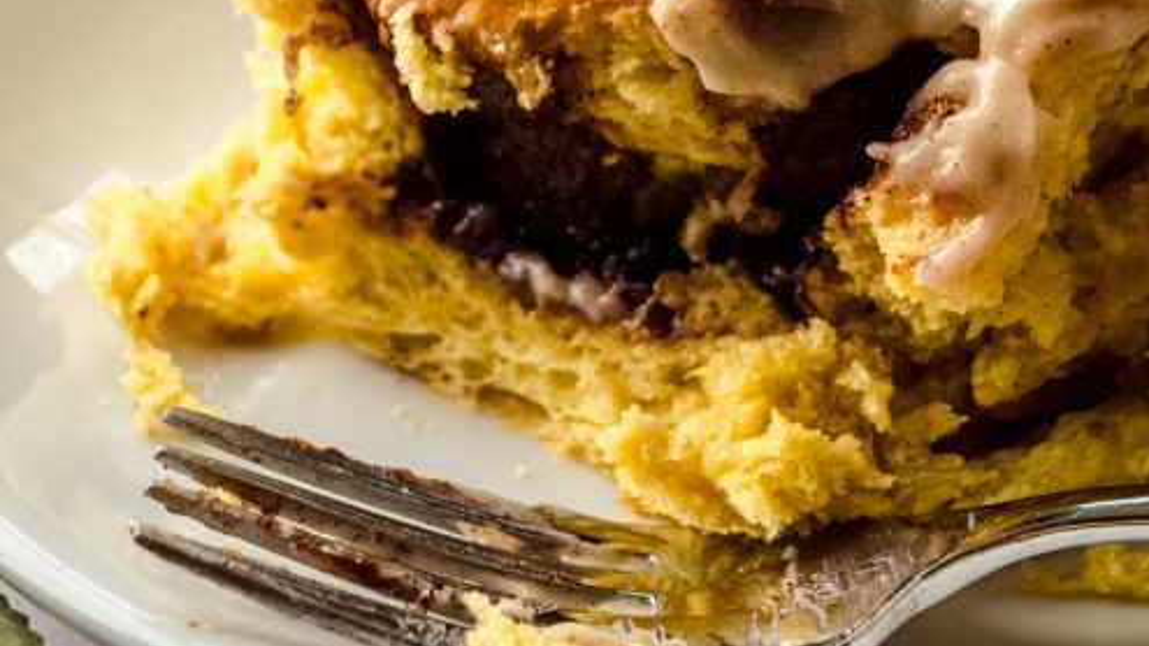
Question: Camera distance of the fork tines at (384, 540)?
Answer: 27.8 cm or so.

